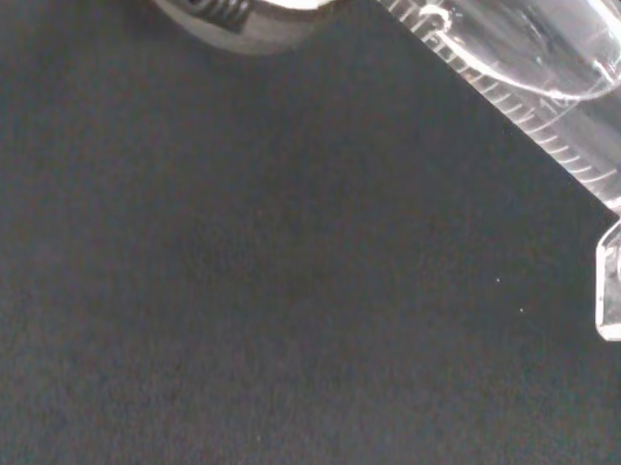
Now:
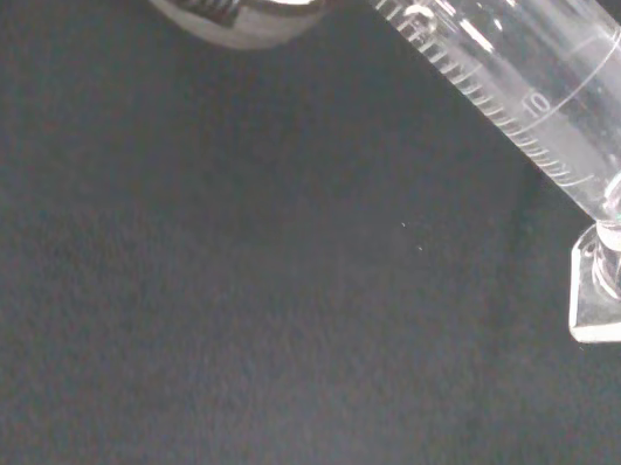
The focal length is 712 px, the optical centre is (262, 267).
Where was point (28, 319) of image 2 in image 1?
[67, 386]
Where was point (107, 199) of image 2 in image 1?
[153, 253]
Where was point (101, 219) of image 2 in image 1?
[146, 275]
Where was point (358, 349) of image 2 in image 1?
[443, 436]
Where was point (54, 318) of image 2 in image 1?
[93, 385]
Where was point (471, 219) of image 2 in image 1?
[585, 273]
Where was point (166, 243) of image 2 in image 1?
[215, 302]
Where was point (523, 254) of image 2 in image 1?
out of view
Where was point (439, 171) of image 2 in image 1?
[539, 215]
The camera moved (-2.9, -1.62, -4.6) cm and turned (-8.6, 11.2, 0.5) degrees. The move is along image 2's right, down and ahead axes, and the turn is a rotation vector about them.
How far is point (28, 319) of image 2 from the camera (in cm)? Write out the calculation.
Same point in image 1: (67, 386)
Lens distortion: small
With the camera's turn undone = (67, 386) rotated by (8.6, -11.2, -0.5) degrees = (-89, 285)
Shift in x = -89 - 28 = -117 px
Pixels from centre = -89 - 262 = -351 px
Depth = (focal length · move right - pixels from centre · move ahead) / shift = (712 · (-2.9) - (-351) · (-4.6)) / (-117) = (-2064.8 - 1614.6) / (-117) = -3679.4 / (-117) = 31.4 cm
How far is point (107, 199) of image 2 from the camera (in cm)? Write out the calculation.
Same point in image 1: (153, 253)
Lens distortion: small
With the camera's turn undone = (153, 253) rotated by (8.6, -11.2, -0.5) degrees = (1, 143)
Shift in x = 1 - 107 = -106 px
Pixels from centre = 1 - 262 = -261 px
Depth = (focal length · move right - pixels from centre · move ahead) / shift = (712 · (-2.9) - (-261) · (-4.6)) / (-106) = (-2064.8 - 1200.6) / (-106) = -3265.4 / (-106) = 30.8 cm
